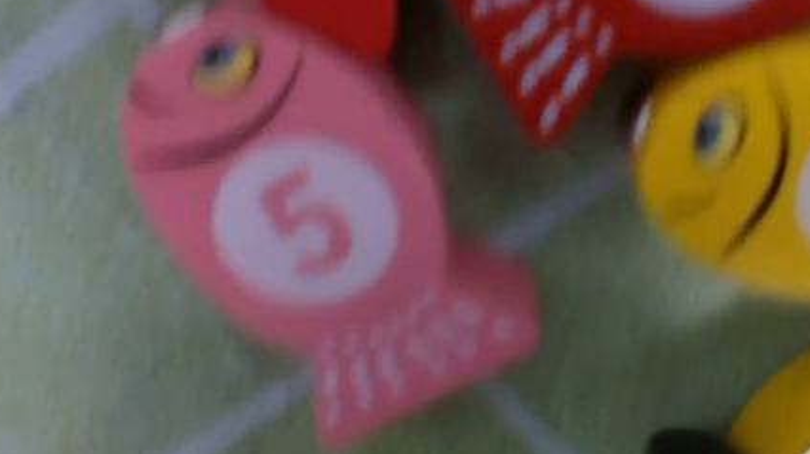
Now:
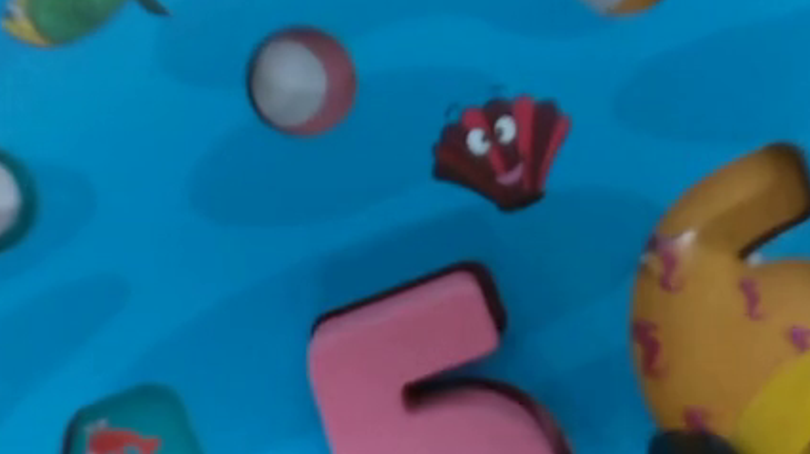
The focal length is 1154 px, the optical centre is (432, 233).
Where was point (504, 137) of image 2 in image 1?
out of view
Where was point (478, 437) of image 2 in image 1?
out of view
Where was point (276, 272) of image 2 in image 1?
out of view
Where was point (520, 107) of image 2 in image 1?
out of view
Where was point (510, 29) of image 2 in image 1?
out of view
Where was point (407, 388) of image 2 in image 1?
out of view
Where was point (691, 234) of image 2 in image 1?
out of view
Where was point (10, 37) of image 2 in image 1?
out of view
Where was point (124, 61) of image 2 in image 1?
out of view
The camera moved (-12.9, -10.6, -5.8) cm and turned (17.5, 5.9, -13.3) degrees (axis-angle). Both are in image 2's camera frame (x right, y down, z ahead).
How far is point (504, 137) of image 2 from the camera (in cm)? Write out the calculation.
In image 1: out of view, so can't triangulate
Depth by eye: about 13.5 cm
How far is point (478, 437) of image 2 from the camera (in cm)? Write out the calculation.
In image 1: out of view, so can't triangulate
Depth by eye: about 13.0 cm
